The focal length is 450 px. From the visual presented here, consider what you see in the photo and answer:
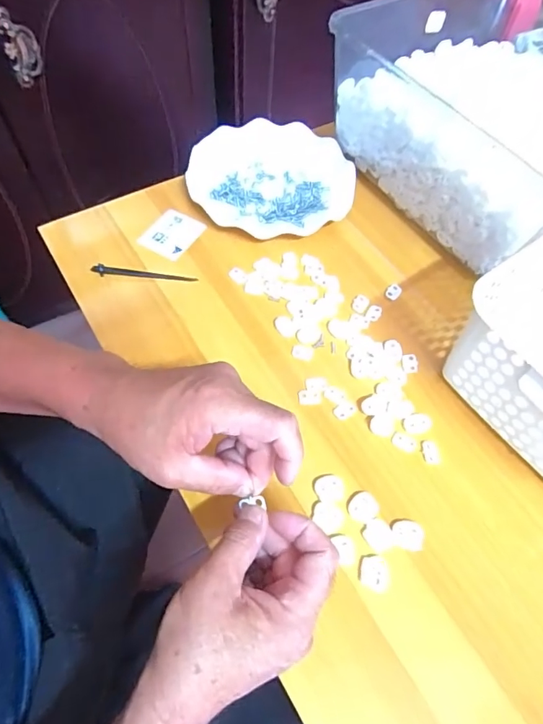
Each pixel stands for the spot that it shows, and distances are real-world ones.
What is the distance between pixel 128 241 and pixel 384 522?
37.3 cm

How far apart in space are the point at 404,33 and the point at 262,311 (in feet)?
1.233

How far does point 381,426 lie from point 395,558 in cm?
10.4

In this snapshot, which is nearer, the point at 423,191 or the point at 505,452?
the point at 505,452

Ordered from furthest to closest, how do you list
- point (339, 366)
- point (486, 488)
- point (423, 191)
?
point (423, 191)
point (339, 366)
point (486, 488)

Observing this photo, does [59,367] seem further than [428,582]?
No

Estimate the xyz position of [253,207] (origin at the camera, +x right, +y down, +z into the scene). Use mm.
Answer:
(-20, -173, 509)

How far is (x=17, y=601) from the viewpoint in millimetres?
351

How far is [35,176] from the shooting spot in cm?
69.1

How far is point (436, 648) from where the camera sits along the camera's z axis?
1.040 ft

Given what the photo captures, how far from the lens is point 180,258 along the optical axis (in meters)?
0.471

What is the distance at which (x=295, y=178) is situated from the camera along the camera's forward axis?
21.17 inches

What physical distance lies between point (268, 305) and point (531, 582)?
0.316 meters

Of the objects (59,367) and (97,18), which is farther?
(97,18)

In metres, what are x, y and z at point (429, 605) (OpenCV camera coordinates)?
(0.114, 0.176, 0.329)

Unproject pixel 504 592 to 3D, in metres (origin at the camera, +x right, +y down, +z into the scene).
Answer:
(0.172, 0.170, 0.336)

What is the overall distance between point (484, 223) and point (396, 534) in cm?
29.1

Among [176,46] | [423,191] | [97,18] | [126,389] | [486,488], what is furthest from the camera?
[176,46]

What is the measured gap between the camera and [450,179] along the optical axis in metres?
0.431

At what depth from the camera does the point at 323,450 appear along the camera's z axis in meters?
0.379

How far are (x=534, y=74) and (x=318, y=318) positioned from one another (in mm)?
428

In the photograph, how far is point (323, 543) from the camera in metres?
0.278

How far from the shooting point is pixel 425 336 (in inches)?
17.49
